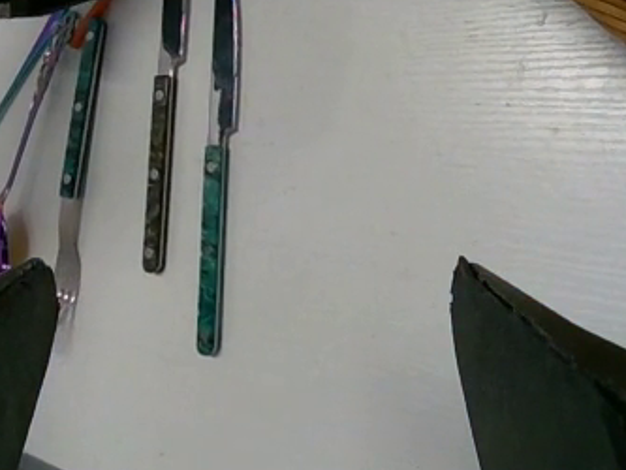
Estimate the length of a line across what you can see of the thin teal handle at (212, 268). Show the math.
Physical size ≈ 11.5 cm
Edge pixels: (209, 356), (217, 146)
Apparent size = √((217 − 209)² + (356 − 146)²) = 210 px
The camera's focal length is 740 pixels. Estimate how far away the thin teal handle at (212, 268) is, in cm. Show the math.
Depth = focal length × physical size / apparent size = 740 × 11.5 / 210 = 40.5 cm
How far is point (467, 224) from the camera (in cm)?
33.1
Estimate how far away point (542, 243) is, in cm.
31.2
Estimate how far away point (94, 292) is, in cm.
46.6
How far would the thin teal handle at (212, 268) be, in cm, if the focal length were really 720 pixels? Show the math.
Depth = focal length × physical size / apparent size = 720 × 11.5 / 210 = 39.4 cm
